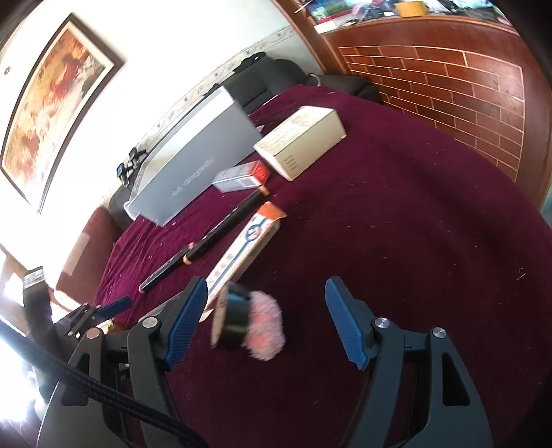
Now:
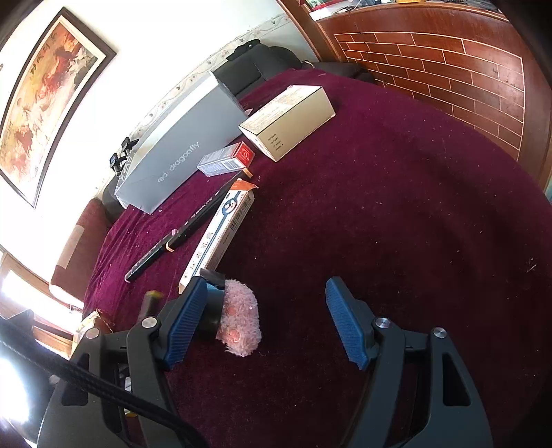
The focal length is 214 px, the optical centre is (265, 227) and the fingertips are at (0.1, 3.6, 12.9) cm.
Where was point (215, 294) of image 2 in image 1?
[237, 303]
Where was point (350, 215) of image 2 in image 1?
[360, 233]
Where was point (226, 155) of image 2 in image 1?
[243, 173]
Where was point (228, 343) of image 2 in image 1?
[253, 349]
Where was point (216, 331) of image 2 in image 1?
[242, 338]
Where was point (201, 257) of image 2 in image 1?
[223, 271]
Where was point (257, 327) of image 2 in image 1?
[281, 332]
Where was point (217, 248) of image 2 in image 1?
[239, 262]
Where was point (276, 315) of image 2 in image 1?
[297, 321]
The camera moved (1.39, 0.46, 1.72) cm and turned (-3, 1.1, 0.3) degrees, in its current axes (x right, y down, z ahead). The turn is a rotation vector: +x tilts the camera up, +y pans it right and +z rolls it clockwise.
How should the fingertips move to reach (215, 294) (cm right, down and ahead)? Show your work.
Same point in image 1: (237, 303)
Lens distortion: too large to triangulate
Depth by eye ≈ 13.1 cm
Right of the camera ≈ -3.2 cm
Down from the camera ≈ 4.4 cm
Offset = (right, down, depth) − fingertips = (-3.2, 4.4, 13.1) − (0.1, 3.6, 12.9) = (-3.3, 0.8, 0.2) cm
If I closed now, would that point be between the fingertips? maybe
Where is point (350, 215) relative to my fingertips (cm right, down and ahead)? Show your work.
Same point in image 1: (360, 233)
Lens distortion: small
Without the rotation = (360, 233) rotated by (3, -1.1, -0.3) degrees = (355, 221)
Disparity in y = 221 − 215 = 6 px, too small to triangulate
Depth by eye ≈ 14.6 cm
Right of the camera ≈ 6.1 cm
Down from the camera ≈ -0.9 cm
Offset = (right, down, depth) − fingertips = (6.1, -0.9, 14.6) − (0.1, 3.6, 12.9) = (6.0, -4.5, 1.7) cm
If I closed now, would that point be between the fingertips? no
